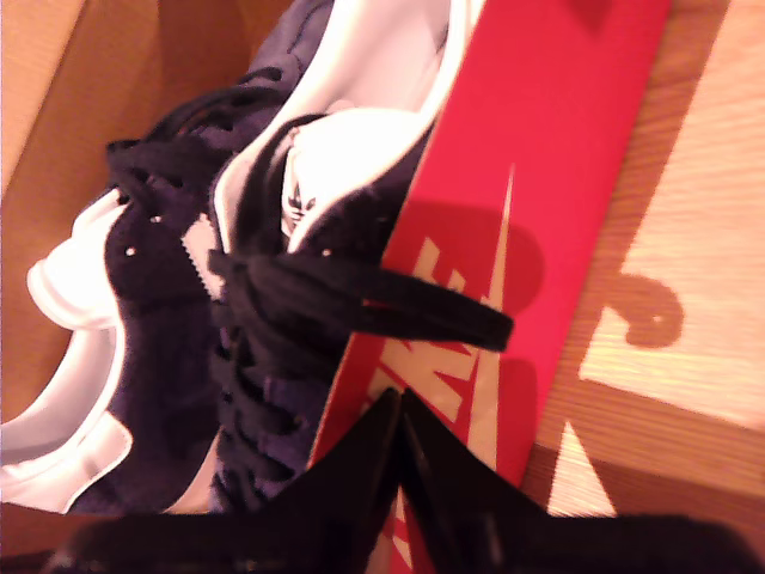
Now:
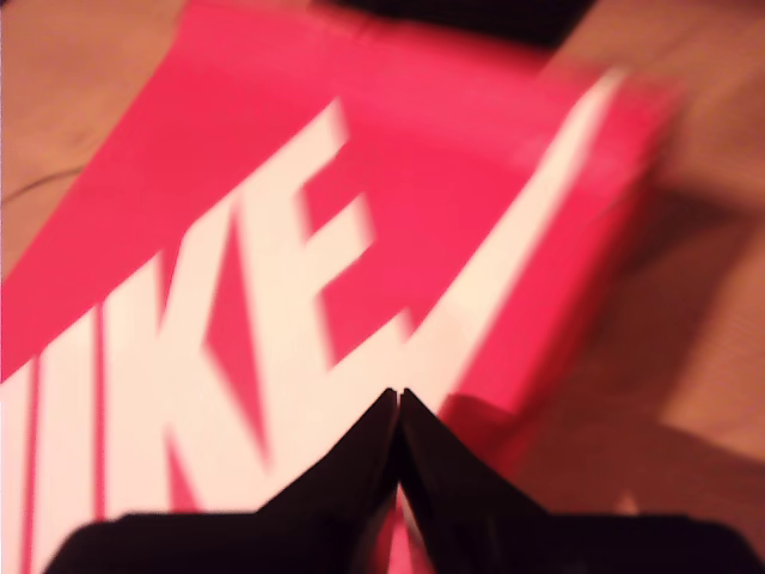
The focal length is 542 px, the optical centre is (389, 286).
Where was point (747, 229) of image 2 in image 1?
out of view
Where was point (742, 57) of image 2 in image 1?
out of view
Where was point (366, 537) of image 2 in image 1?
on the gripper
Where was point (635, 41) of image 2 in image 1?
out of view
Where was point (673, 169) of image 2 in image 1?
out of view
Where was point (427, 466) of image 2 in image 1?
on the gripper
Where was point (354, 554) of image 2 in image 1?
on the gripper
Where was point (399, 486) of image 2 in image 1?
on the gripper
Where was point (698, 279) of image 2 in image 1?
out of view
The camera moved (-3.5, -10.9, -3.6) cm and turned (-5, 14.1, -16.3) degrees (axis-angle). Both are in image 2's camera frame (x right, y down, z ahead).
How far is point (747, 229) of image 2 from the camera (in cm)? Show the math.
Same point in image 1: out of view, so can't triangulate
Depth by eye ≈ 23.9 cm
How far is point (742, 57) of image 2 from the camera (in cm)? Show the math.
Same point in image 1: out of view, so can't triangulate
Depth by eye ≈ 26.5 cm
